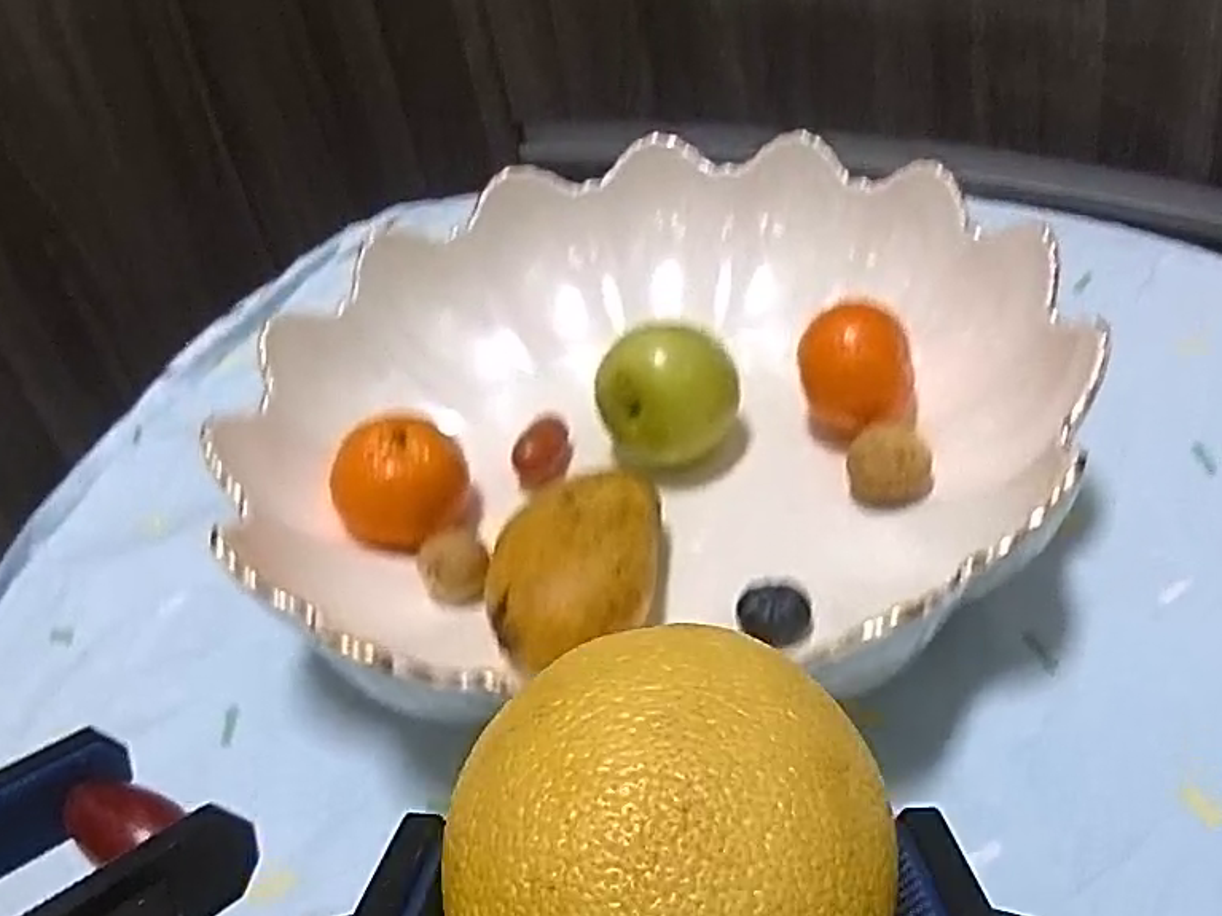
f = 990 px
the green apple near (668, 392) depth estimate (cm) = 31.4
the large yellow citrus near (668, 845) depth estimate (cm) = 9.2
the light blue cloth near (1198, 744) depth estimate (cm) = 23.8
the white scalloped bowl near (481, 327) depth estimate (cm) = 38.9
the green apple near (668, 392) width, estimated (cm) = 4.8
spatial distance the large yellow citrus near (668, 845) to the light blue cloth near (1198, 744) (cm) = 20.5
